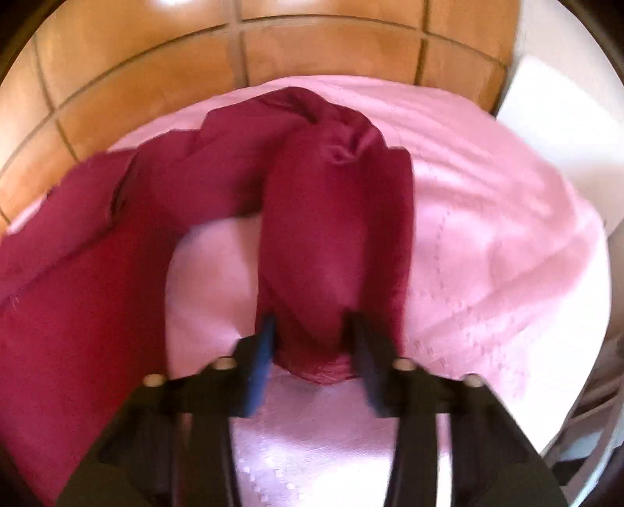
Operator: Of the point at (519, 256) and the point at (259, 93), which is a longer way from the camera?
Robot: point at (259, 93)
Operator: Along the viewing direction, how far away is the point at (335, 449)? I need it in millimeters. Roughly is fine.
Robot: 91
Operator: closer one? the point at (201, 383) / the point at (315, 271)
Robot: point at (201, 383)
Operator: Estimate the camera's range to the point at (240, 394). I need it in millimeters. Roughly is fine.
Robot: 63
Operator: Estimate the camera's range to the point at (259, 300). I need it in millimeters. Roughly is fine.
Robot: 124
